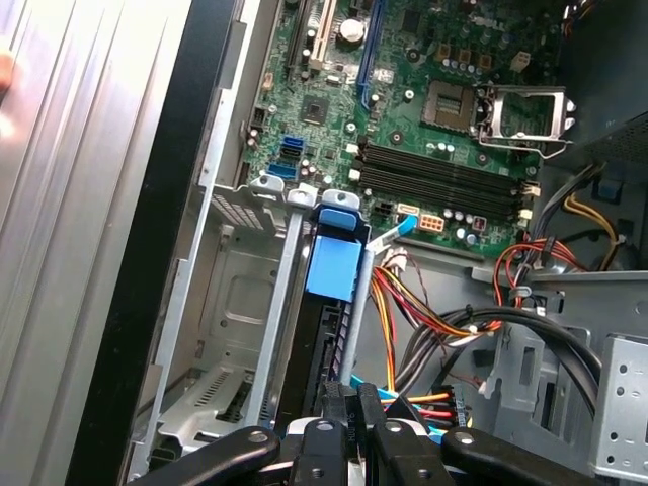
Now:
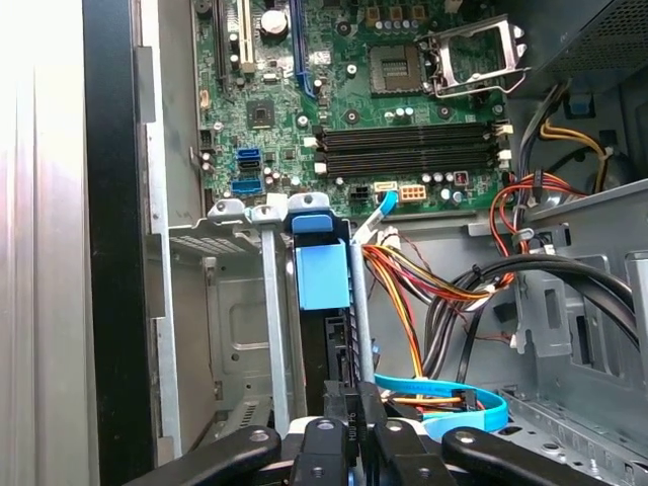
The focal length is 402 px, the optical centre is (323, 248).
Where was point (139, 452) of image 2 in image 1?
[131, 369]
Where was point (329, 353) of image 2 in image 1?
[318, 337]
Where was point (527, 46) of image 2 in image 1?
[575, 121]
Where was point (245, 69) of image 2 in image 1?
[313, 65]
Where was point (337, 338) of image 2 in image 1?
[329, 326]
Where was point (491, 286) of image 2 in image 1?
[477, 327]
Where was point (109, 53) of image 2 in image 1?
[210, 19]
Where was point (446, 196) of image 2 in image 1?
[460, 236]
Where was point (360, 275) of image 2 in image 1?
[366, 280]
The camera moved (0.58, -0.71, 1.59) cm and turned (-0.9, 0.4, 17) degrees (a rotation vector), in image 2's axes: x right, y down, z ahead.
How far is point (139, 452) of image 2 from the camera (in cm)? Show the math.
Same point in image 1: (131, 369)
Lens distortion: small
Without the rotation = (131, 369) rotated by (0.9, -0.4, -17) degrees = (171, 414)
Disparity in y = 414 - 452 = -38 px
Pixels from centre = 414 - 248 = 166 px
Depth = (focal length × move down - pixels from centre × move ahead) / disparity = (402 × (-0.71) - 166 × 1.59) / (-38) = (-285.42 - 263.94) / (-38) = -549.36 / (-38) = 14.5 cm
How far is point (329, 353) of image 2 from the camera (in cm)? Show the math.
Same point in image 1: (318, 337)
Lens distortion: small
Without the rotation = (318, 337) rotated by (0.9, -0.4, -17) degrees = (340, 328)
Disparity in y = 328 - 353 = -25 px
Pixels from centre = 328 - 248 = 80 px
Depth = (focal length × move down - pixels from centre × move ahead) / disparity = (402 × (-0.71) - 80 × 1.59) / (-25) = (-285.42 - 127.2) / (-25) = -412.62 / (-25) = 16.5 cm
